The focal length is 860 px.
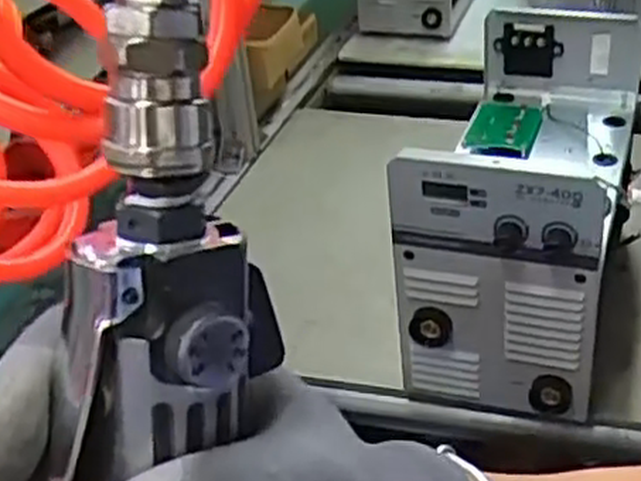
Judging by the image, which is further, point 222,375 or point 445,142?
point 445,142

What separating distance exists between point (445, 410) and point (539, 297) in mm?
197

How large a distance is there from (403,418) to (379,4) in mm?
1067

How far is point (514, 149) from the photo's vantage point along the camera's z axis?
887mm

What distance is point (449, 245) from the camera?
72.7 cm

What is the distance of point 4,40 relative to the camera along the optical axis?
0.736 ft

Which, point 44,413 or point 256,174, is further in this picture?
point 256,174

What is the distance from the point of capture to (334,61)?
1.65 meters

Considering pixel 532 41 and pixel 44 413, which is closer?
pixel 44 413

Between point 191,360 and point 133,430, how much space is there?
25 mm

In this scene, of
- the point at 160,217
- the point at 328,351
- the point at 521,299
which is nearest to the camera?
the point at 160,217

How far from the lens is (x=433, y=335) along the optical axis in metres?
0.79

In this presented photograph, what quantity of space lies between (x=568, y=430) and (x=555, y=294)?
0.19 metres

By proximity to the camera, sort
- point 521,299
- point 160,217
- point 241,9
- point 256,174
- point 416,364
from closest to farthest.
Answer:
1. point 160,217
2. point 241,9
3. point 521,299
4. point 416,364
5. point 256,174

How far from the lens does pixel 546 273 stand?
0.70 meters

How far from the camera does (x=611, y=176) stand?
85.1 centimetres

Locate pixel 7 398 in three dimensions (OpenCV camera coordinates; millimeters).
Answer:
(-69, 35, 205)

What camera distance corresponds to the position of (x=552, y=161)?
2.871ft

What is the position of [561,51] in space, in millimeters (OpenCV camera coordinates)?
(277, -219, 965)

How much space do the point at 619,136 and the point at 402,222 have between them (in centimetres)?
32.4

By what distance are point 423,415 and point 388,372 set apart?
82 mm

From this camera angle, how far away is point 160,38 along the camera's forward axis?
184 millimetres

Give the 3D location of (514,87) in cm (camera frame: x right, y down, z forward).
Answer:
(23.2, -18.5, 101.2)
